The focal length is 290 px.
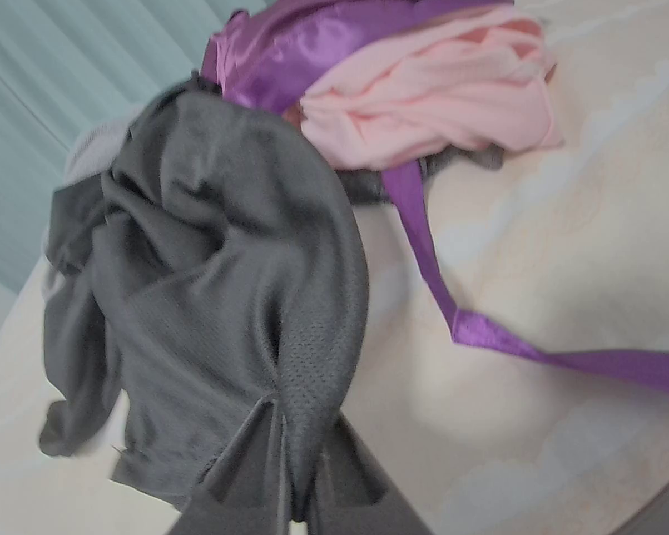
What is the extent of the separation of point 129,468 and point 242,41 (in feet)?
0.848

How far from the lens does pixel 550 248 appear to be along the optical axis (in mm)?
84

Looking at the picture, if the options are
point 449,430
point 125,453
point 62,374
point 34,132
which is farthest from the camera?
point 34,132

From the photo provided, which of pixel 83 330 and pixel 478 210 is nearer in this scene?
pixel 478 210

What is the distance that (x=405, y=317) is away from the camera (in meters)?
0.098

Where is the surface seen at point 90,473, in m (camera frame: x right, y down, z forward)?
(-0.135, 0.125, 0.110)

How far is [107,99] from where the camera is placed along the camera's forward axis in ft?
3.103

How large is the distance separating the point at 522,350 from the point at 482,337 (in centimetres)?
1.2

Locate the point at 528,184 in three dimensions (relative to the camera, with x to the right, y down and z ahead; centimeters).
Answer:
(7.6, -3.0, 10.0)

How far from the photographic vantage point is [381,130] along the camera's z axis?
12.7 centimetres

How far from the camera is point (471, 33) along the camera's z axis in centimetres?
11.4

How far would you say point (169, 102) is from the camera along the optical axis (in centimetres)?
16.6

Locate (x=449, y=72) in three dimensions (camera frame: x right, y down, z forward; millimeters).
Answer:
(55, -86, 111)

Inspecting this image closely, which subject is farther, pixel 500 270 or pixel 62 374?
pixel 62 374

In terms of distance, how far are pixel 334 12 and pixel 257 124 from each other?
8.5cm

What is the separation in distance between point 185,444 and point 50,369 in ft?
0.402

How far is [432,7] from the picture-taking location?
0.401ft

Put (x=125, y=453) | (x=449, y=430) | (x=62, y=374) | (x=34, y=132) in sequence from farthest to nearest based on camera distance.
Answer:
1. (x=34, y=132)
2. (x=62, y=374)
3. (x=125, y=453)
4. (x=449, y=430)

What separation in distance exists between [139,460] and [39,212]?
80.57 inches

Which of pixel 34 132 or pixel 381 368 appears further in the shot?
pixel 34 132

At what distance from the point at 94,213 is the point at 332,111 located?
215mm

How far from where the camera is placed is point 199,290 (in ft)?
0.429

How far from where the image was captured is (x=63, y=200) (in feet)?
0.628
